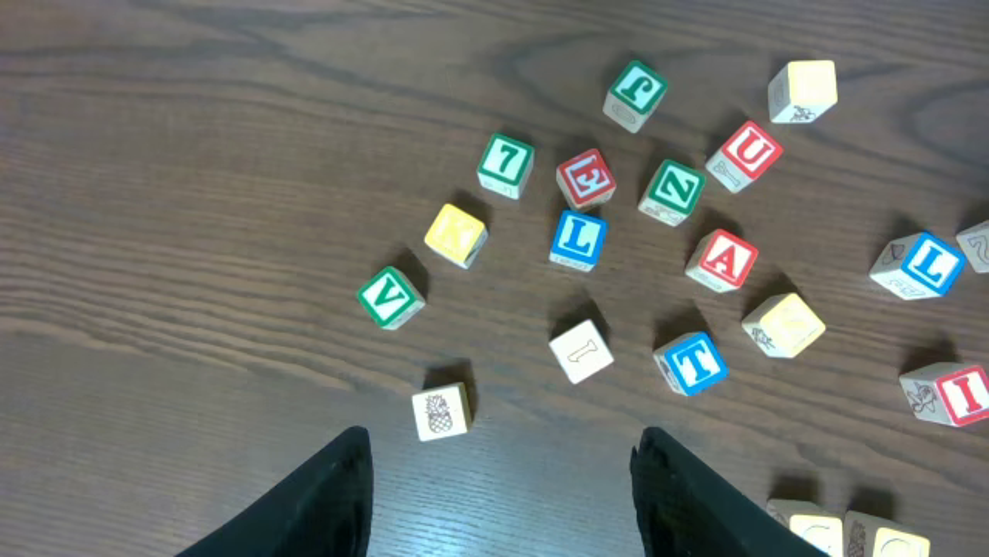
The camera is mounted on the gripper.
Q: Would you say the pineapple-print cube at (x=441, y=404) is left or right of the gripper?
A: Left, as far as I can tell.
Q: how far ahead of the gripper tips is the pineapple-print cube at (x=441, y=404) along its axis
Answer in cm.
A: Around 17.7 centimeters to go.
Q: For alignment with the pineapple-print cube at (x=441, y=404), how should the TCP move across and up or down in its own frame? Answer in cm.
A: It's 3.5 centimeters left and 13.6 centimeters down in the gripper's frame.
